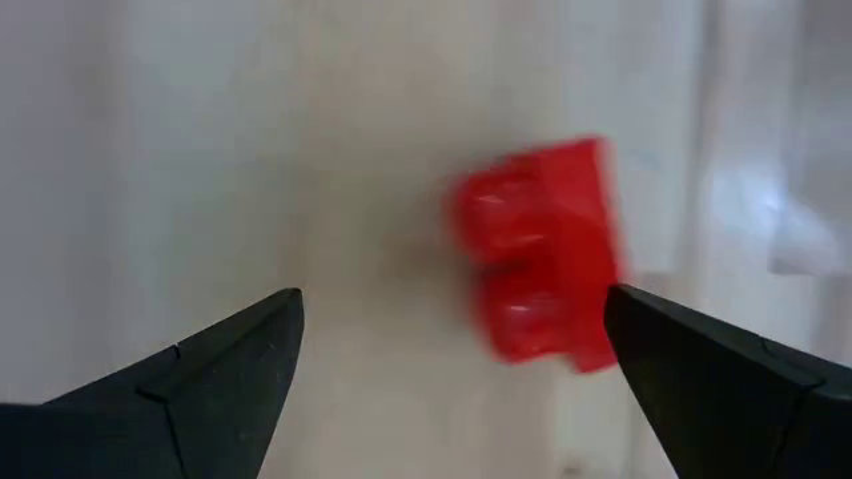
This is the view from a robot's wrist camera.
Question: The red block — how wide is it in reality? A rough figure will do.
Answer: 4 cm.

